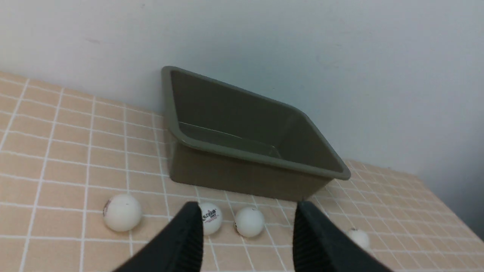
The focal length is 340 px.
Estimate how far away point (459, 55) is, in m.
0.73
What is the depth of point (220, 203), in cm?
48.8
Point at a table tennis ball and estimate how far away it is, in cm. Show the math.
Pixel: (121, 210)
Edge pixels: (117, 195), (126, 230)
Apparent size = √((126 − 117)² + (230 − 195)²) = 36 px
True size ≈ 3.9 cm
Depth = focal length × true size ÷ apparent size = 340 × 3.9 ÷ 36 = 36.8 cm
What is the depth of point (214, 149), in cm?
42.4
